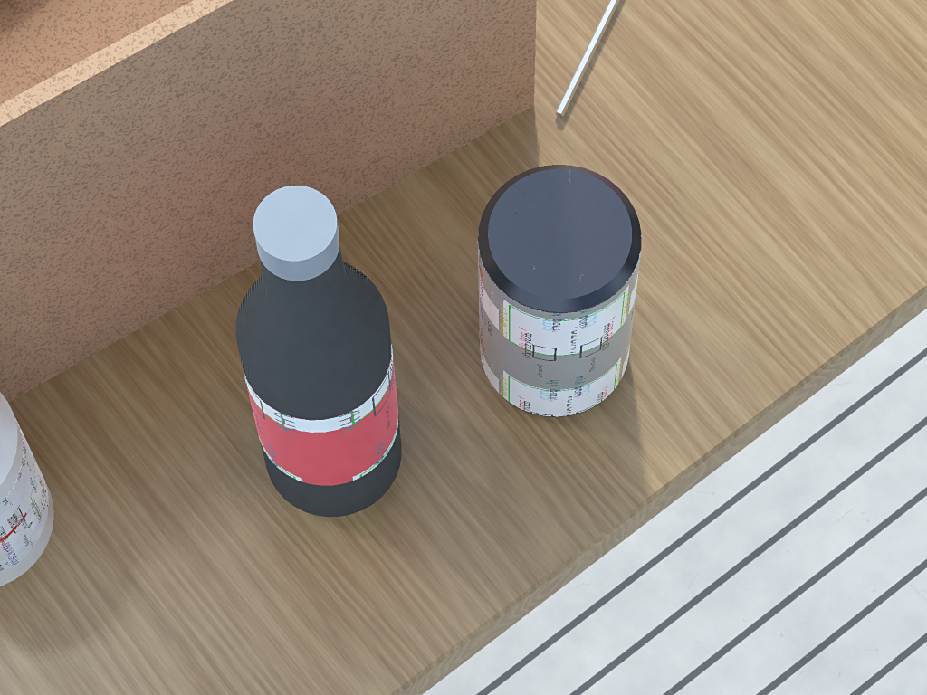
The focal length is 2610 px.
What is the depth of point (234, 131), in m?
1.067
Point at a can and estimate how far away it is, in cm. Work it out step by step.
Pixel: (557, 289)
Edge pixels: (479, 290), (635, 290)
Size in pixels = 635 - 479 = 156 px
Real size ≈ 6.4 cm
Depth = focal length · real size / size in pixels = 2610 · 6.4 / 156 = 107.1 cm
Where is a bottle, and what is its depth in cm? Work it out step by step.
Pixel: (318, 362)
Edge pixels: (243, 365), (390, 336)
Size in pixels = √((390 - 243)² + (365 - 336)²) = 150 px
Real size ≈ 5.8 cm
Depth = focal length · real size / size in pixels = 2610 · 5.8 / 150 = 100.9 cm
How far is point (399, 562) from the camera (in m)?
1.125
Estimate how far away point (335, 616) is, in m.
1.115
